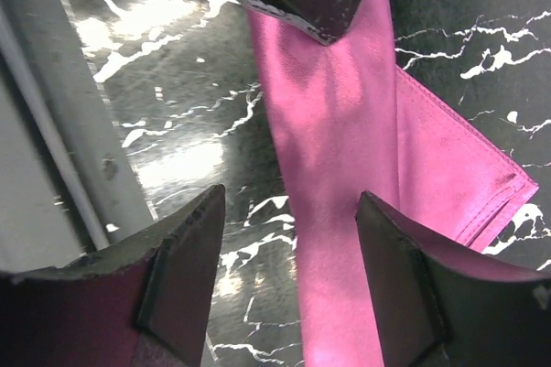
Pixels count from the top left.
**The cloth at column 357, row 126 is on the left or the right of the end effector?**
right

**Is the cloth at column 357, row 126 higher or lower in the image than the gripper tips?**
higher

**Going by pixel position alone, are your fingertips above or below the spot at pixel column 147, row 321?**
above

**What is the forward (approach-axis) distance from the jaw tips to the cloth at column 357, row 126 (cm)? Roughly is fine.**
around 3cm

